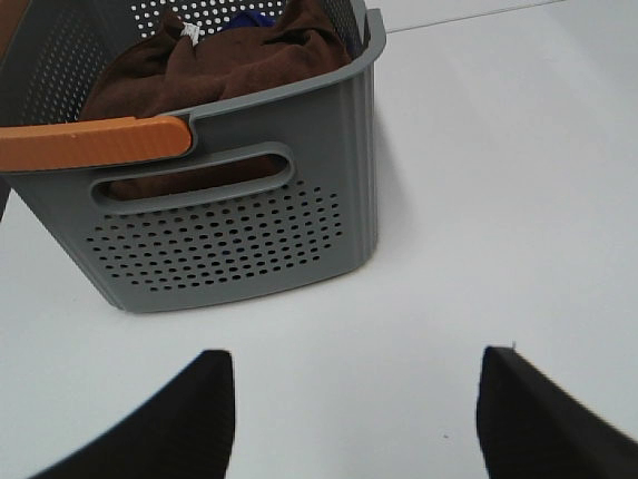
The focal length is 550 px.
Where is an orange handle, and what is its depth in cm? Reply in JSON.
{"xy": [94, 143], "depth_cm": 29.5}
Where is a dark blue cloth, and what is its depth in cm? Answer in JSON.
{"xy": [246, 20], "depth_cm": 61.9}
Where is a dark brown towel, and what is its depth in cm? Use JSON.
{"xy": [212, 60], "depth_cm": 50.0}
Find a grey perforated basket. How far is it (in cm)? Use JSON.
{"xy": [234, 228], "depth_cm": 37.8}
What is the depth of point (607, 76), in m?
0.611
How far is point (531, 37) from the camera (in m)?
0.676
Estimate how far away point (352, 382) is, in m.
0.397
